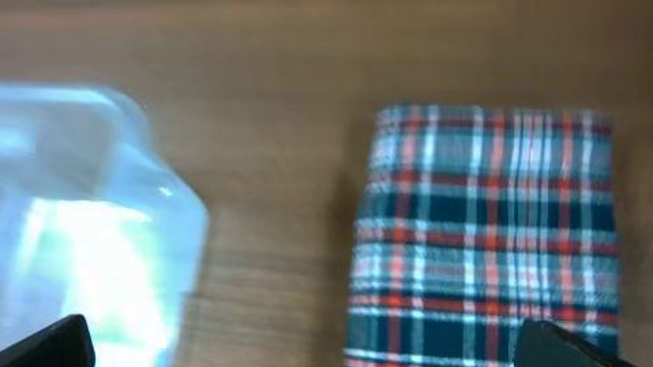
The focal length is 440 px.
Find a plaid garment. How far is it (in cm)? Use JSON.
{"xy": [484, 253], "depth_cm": 25.2}
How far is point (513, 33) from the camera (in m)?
0.34
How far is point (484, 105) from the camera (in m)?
0.33
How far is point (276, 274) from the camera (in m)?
0.31
